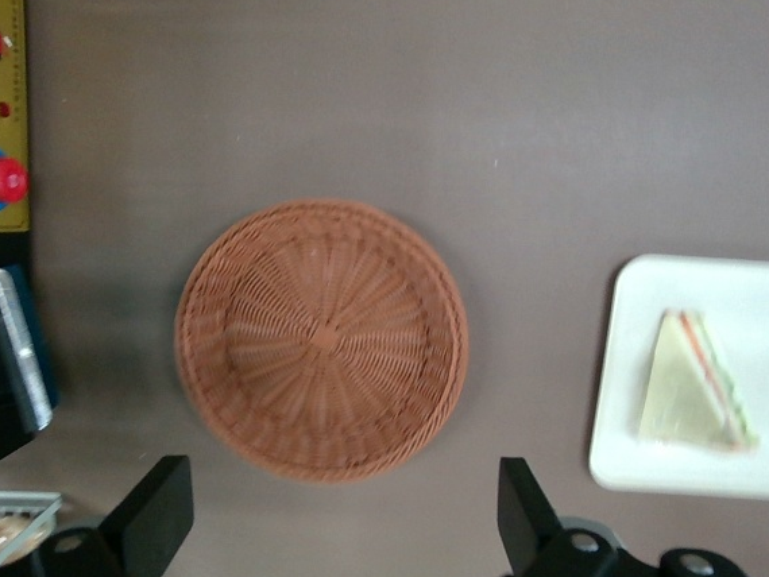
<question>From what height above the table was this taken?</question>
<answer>56.1 centimetres</answer>
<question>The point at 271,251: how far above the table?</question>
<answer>1.8 centimetres</answer>
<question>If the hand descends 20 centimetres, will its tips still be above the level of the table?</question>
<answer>yes</answer>
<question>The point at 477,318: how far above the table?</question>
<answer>0.0 centimetres</answer>
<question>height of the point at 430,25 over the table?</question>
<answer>0.0 centimetres</answer>
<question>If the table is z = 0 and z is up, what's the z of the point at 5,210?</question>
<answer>5.6 centimetres</answer>
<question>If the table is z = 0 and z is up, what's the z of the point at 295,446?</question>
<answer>3.4 centimetres</answer>
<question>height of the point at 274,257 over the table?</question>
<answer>1.5 centimetres</answer>
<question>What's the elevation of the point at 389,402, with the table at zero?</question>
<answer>1.8 centimetres</answer>
